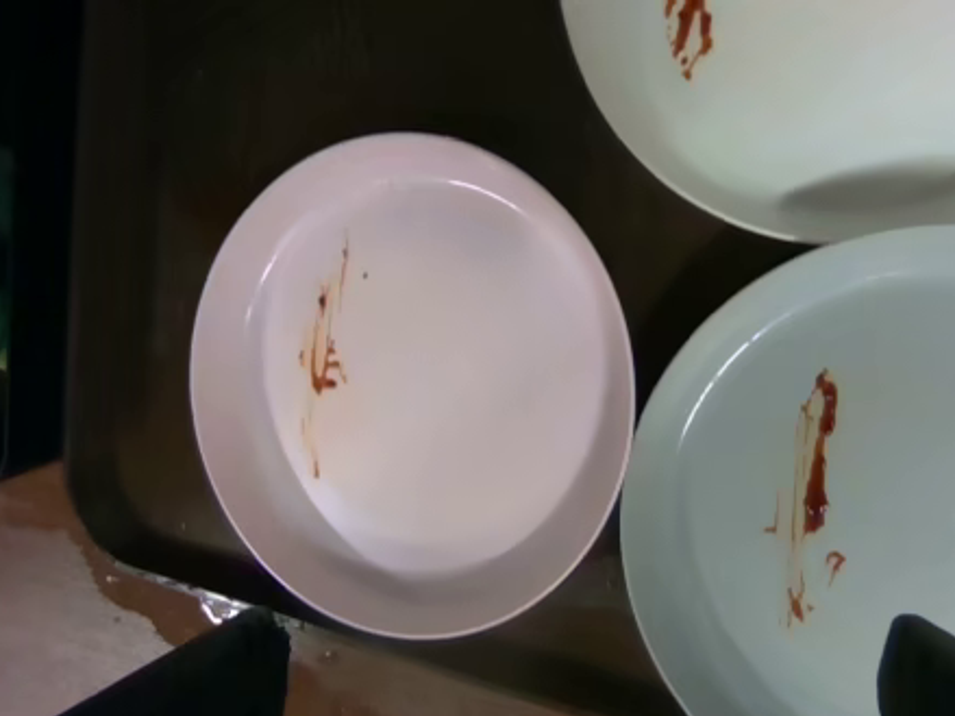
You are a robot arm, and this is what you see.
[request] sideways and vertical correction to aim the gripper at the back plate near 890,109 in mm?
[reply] 97 to the right, 59 up
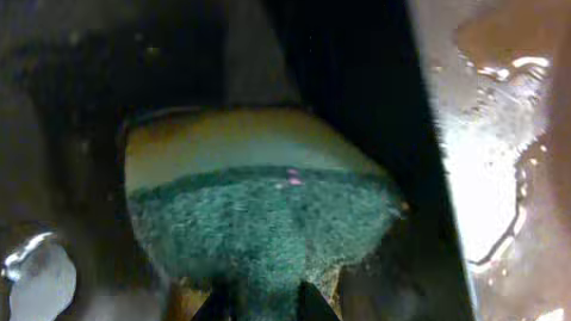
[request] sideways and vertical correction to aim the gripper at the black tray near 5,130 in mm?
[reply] 57 to the left, 42 up
